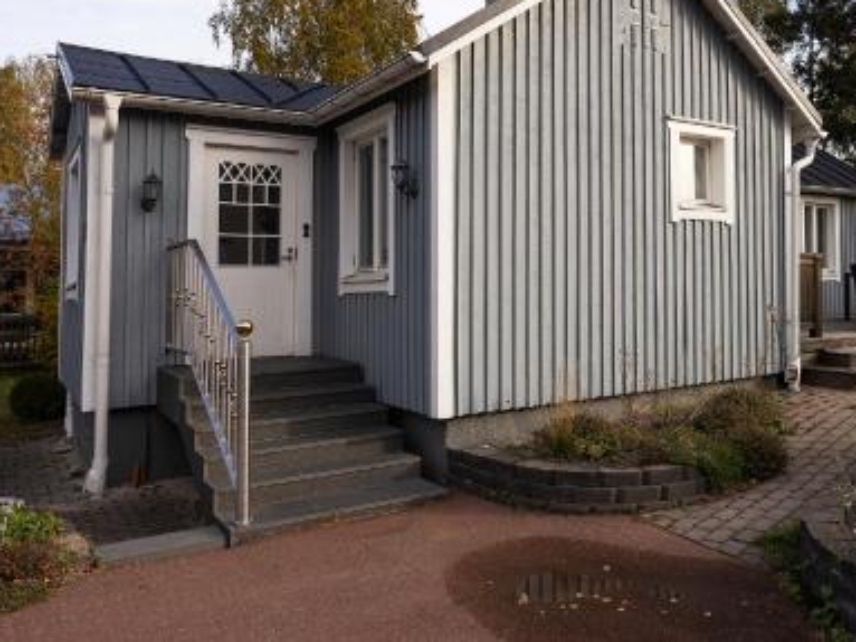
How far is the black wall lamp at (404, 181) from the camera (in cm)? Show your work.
Edge pixels: (402, 159), (408, 198)
Physical size ~ 34.6 cm
Apparent size = sqrt((408 - 402)**2 + (198 - 159)**2) = 39 px
Focal length ~ 790 px
Distance from the camera = focal length * physical size / apparent size = 790 * 34.6 / 39 = 700.9 cm
